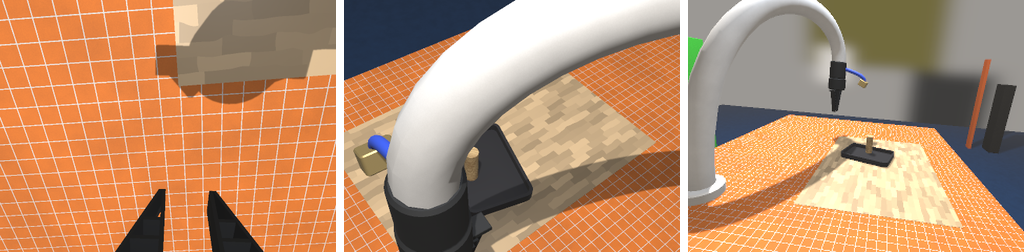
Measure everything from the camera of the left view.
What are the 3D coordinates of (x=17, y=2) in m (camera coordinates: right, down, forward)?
(-0.104, -0.086, 0.192)

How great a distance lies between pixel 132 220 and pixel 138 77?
15.7 centimetres

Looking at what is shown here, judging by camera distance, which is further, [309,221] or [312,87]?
[309,221]

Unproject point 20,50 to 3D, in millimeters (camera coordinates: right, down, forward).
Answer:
(-110, -56, 207)

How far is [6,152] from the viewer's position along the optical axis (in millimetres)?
250

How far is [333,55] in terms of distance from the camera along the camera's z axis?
208 mm

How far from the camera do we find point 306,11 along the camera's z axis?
194 mm

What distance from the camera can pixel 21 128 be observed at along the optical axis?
0.784 ft

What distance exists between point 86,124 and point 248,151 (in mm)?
145

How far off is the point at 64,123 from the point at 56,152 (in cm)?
3.3

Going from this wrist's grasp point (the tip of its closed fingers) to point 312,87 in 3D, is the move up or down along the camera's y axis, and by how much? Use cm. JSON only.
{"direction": "up", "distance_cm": 6.9}

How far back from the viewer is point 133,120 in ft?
0.771

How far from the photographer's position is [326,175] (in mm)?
263

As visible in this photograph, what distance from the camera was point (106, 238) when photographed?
303mm

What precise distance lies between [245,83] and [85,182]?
17.3cm

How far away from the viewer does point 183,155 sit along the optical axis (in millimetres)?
252

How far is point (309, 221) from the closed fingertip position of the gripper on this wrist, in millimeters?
215

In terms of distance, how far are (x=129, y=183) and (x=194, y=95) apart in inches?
4.29

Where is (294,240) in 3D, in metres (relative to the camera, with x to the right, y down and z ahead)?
(0.141, 0.128, 0.306)

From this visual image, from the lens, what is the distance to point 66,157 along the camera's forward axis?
253 millimetres

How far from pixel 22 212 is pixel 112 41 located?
20.3 centimetres
